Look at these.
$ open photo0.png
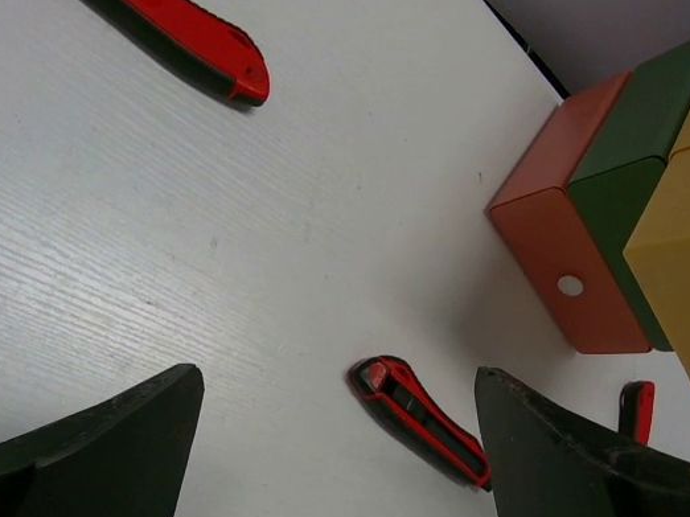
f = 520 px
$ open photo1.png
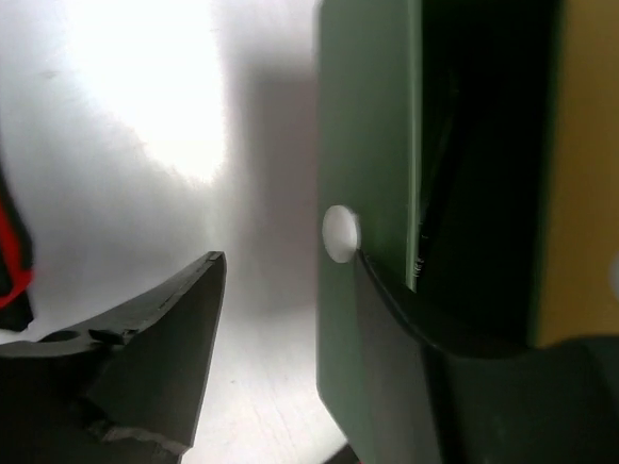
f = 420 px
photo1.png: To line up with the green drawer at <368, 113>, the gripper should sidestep right.
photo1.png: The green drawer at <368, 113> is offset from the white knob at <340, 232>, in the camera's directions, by 1 cm right, 4 cm up and 1 cm back.
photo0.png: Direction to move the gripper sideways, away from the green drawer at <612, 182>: left.
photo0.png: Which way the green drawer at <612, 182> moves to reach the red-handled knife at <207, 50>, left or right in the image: left.
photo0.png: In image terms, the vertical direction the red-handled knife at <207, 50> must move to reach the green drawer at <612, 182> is down.
